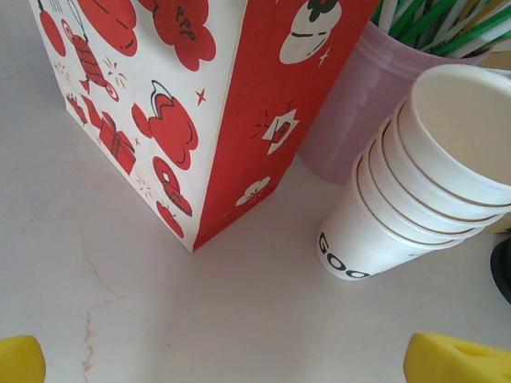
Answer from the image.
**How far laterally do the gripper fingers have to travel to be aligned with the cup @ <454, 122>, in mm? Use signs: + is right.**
131

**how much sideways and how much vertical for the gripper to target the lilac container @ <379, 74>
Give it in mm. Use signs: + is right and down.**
(117, -53)

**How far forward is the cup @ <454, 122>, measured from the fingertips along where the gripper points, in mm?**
137

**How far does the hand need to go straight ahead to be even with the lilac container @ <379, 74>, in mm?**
219

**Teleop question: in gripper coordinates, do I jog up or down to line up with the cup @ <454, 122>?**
up

